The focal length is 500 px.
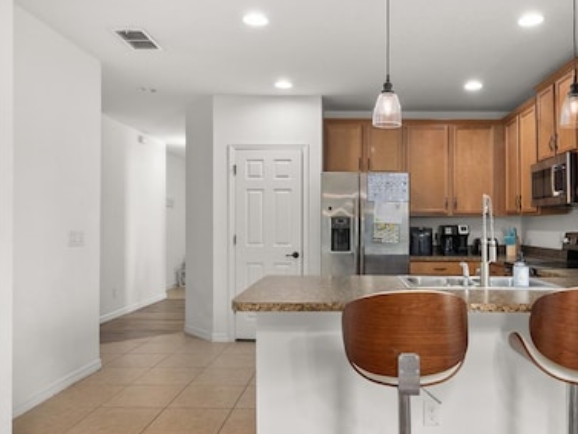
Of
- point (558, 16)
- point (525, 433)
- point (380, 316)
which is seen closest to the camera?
point (380, 316)

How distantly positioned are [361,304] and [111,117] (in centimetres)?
568

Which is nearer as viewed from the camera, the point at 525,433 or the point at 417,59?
the point at 525,433

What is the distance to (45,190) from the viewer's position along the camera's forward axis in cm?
372

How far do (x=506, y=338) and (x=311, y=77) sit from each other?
309 cm

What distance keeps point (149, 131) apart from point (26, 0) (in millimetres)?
4256

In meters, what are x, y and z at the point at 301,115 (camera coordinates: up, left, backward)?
(1.05, -0.15, -5.25)

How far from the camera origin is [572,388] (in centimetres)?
194

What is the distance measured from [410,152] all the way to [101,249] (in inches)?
159

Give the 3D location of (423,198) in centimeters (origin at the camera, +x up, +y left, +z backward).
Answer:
(20, -149, -531)

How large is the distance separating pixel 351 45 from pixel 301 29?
460 millimetres

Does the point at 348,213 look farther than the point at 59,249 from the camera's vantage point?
Yes

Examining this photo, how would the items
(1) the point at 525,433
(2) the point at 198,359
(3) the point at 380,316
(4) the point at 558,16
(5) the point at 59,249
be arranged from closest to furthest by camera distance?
(3) the point at 380,316
(1) the point at 525,433
(4) the point at 558,16
(5) the point at 59,249
(2) the point at 198,359

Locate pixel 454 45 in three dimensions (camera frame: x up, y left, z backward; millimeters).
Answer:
(1296, -1261, -3695)

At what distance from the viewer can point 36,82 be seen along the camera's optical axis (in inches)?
143

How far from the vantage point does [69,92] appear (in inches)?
158

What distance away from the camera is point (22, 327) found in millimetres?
3463

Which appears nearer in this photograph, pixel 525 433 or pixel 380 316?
pixel 380 316

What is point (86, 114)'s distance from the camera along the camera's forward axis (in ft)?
14.0

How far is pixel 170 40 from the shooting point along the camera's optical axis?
3.84 meters

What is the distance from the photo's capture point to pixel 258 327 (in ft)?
8.02

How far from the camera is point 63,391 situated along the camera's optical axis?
385 cm

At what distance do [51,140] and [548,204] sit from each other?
12.7 ft
